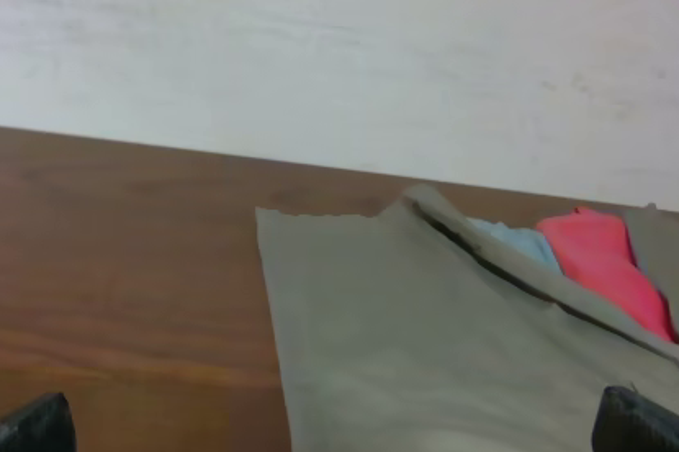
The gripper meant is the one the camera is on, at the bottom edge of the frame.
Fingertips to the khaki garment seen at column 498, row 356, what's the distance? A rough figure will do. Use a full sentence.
From the end effector fingertips to the khaki garment seen at column 498, row 356 it is 284 millimetres.
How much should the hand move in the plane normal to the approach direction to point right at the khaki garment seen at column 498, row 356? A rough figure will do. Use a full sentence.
The alignment correction needed for the khaki garment seen at column 498, row 356 in the tool frame is 111 millimetres to the right and 145 millimetres down.
